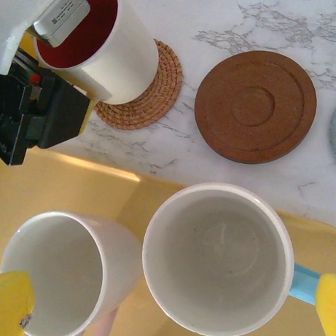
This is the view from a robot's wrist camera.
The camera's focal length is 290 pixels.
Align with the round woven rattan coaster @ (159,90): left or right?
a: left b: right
a
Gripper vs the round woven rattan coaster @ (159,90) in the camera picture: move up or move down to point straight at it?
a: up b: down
a
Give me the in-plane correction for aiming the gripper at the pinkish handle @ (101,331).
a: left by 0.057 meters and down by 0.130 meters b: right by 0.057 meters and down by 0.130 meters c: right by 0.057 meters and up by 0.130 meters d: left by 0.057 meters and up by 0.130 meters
a
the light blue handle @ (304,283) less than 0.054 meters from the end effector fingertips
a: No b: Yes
a
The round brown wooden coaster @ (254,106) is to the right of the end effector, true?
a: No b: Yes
b
